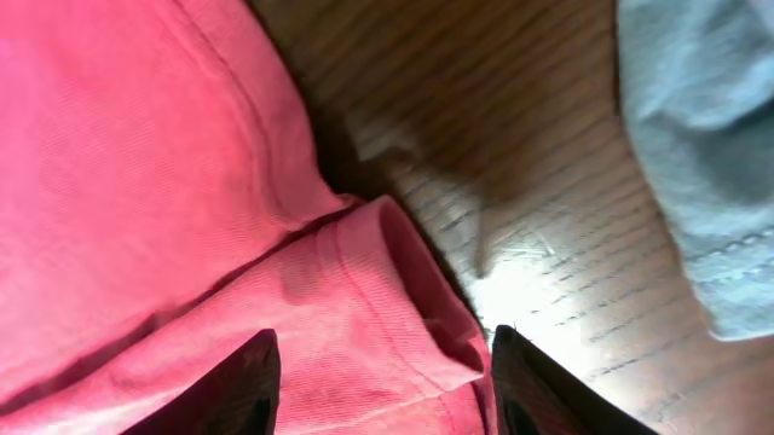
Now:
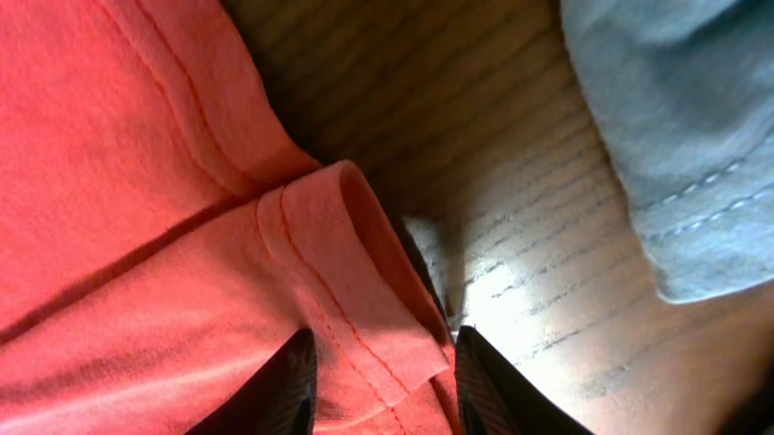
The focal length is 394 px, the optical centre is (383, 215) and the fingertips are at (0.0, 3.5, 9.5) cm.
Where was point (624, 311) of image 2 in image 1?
[678, 344]
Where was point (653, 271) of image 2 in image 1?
[703, 312]
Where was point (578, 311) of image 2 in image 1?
[634, 341]
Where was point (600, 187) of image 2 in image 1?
[655, 237]
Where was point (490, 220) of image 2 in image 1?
[556, 260]
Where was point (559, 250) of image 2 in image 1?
[617, 288]
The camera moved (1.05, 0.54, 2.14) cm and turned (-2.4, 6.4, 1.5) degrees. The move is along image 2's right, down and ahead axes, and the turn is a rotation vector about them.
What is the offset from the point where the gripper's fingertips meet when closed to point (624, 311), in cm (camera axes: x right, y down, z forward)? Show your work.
Match in image 1: (678, 344)
Lens distortion: small, but there's too little parallax to triangulate reliably
Estimated depth ≈ 9.7 cm
Right of the camera = (x − centre x) × depth / focal length = (624 − 383) × 9.7 / 394 = 5.9 cm
Down from the camera = (y − centre y) × depth / focal length = (311 − 215) × 9.7 / 394 = 2.4 cm
Offset = (right, down, depth) − fingertips = (5.9, 2.4, 9.7) − (0.0, 3.5, 9.5) = (5.9, -1.1, 0.2) cm
Between the fingers? no
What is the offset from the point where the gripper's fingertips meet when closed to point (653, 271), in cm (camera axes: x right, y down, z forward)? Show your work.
Match in image 1: (703, 312)
Lens distortion: small
Corrected for the turn = (703, 312) rotated by (2.4, -6.4, -1.5) degrees = (635, 281)
Parallax in x = 635 − 653 = -18 px
Pixels from centre = 635 − 383 = 252 px
Depth = (focal length × move right − pixels from centre × move ahead) / parallax = (394 × 1.05 − 252 × 2.14) / (-18) = (413.7 − 539.28) / (-18) = -125.58 / (-18) = 7.0 cm
Right of the camera = (x − centre x) × depth / focal length = (653 − 383) × 7.0 / 394 = 4.8 cm
Down from the camera = (y − centre y) × depth / focal length = (271 − 215) × 7.0 / 394 = 1.0 cm
Offset = (right, down, depth) − fingertips = (4.8, 1.0, 7.0) − (0.0, 3.5, 9.5) = (4.8, -2.5, -2.5) cm
Between the fingers? no
